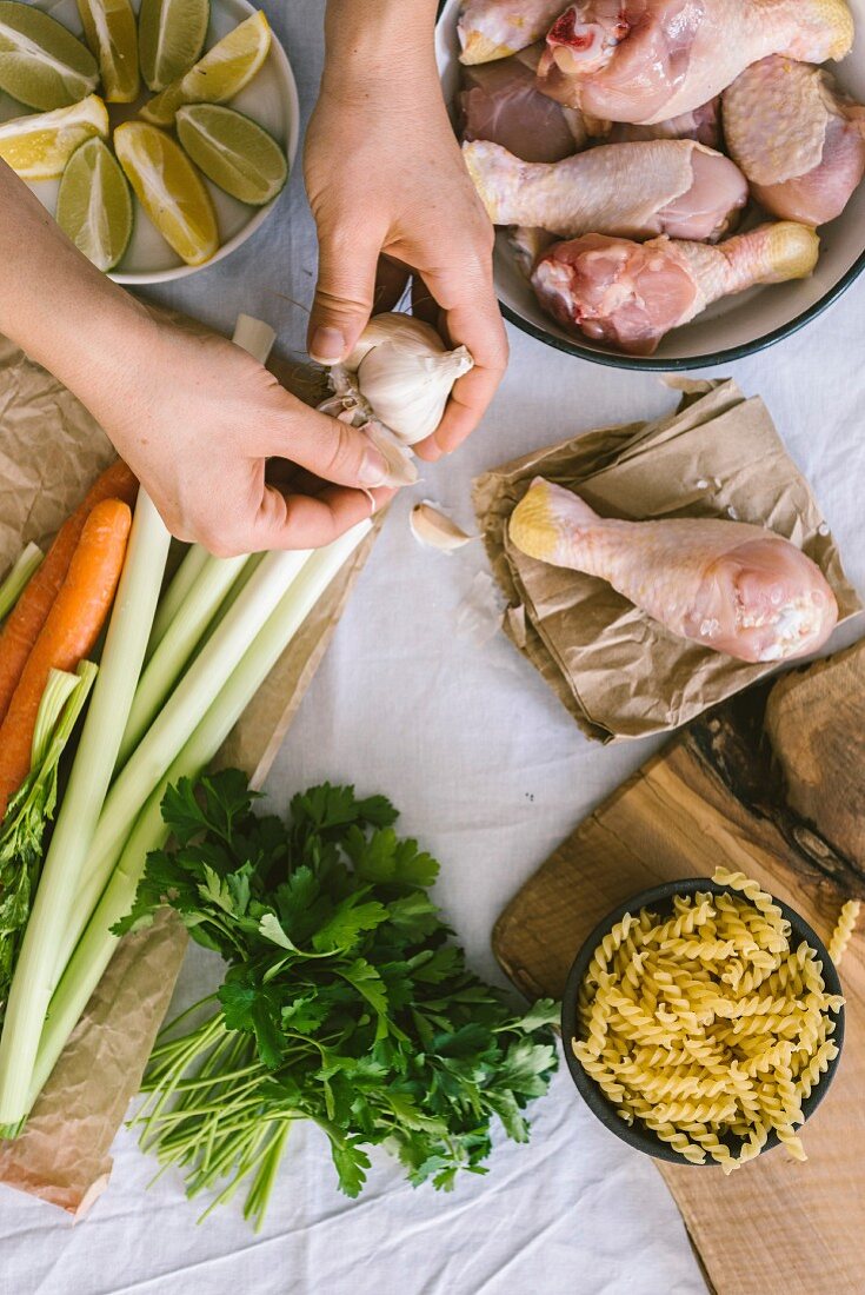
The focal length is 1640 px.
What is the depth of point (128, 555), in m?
0.70
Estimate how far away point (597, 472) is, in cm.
71.2
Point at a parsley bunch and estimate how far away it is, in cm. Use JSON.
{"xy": [324, 1000], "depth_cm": 66.8}
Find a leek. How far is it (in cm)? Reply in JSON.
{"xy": [152, 812], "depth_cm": 70.4}
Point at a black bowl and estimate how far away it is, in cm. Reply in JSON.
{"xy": [572, 991], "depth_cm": 66.7}
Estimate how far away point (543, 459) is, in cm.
71.5
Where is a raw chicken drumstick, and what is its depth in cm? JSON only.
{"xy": [687, 572], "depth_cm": 67.6}
